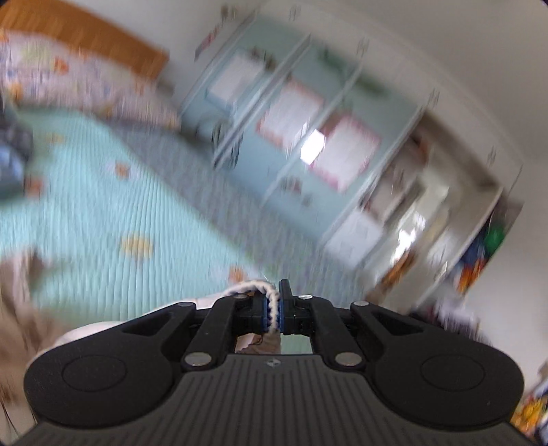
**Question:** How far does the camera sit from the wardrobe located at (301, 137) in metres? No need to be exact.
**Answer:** 2.3 m

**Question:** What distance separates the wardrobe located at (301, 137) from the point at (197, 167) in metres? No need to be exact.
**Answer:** 1.3 m

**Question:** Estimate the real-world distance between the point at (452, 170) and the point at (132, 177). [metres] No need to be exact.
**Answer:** 3.1 m

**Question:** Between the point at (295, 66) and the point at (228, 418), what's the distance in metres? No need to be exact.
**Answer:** 2.7 m

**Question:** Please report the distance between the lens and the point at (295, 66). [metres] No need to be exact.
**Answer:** 2.2 m

